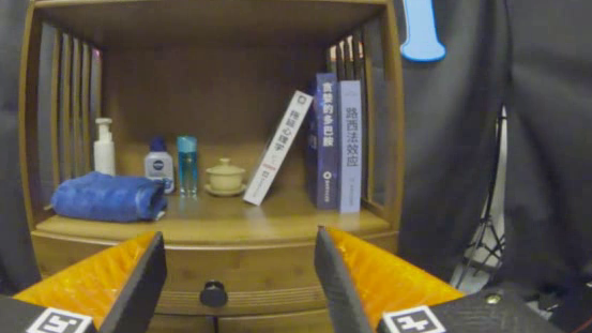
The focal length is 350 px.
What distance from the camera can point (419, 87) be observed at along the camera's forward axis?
92.4 cm

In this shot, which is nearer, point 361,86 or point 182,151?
point 361,86

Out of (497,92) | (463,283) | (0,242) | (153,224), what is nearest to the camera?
(153,224)

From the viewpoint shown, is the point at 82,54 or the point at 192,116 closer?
the point at 82,54

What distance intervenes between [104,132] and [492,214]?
4.291ft

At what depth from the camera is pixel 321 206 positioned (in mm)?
616

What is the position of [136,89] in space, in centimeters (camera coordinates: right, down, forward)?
(-36.3, -19.3, 72.2)

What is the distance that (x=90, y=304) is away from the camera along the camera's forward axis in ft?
0.27

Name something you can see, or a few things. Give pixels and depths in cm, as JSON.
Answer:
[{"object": "folded blue towel", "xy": [109, 197], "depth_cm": 48.2}, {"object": "wooden cabinet", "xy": [210, 129], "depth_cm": 77.6}, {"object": "slim pale teal bottle", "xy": [186, 163], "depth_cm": 69.7}, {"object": "white pump bottle", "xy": [104, 147], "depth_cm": 63.6}, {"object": "closed wooden drawer", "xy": [255, 273], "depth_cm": 47.4}, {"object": "flat wooden countertop", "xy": [218, 227], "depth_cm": 52.0}]

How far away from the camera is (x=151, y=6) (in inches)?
16.93

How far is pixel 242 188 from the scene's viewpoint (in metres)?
0.71

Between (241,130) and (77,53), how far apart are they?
0.41 m

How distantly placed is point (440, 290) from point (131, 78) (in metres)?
0.79

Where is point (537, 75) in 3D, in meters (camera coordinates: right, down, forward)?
(0.803, -0.278, 0.906)

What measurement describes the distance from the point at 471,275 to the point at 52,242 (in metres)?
1.46

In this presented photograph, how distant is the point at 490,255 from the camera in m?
1.24

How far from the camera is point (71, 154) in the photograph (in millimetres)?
552

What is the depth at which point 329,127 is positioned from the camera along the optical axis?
1.939 feet
